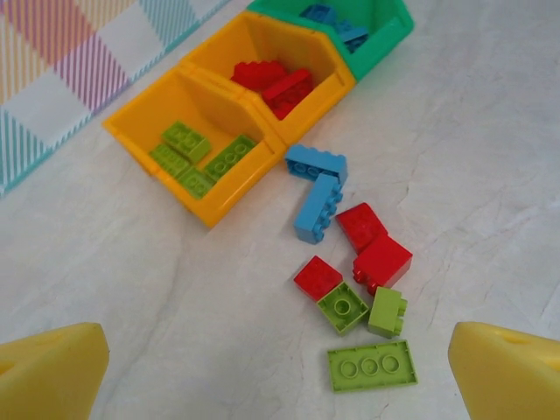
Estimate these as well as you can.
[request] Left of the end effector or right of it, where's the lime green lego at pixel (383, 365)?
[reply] right
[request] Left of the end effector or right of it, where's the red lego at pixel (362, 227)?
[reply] right
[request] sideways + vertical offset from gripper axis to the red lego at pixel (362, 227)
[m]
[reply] right by 0.081 m, down by 0.080 m
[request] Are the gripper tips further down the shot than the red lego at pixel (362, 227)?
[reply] yes
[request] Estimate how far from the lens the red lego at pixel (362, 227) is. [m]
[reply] around 0.317 m
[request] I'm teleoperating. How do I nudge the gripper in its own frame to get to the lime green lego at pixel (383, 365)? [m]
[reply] right by 0.083 m, down by 0.149 m, forward by 0.115 m
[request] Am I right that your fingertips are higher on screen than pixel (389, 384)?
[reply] yes
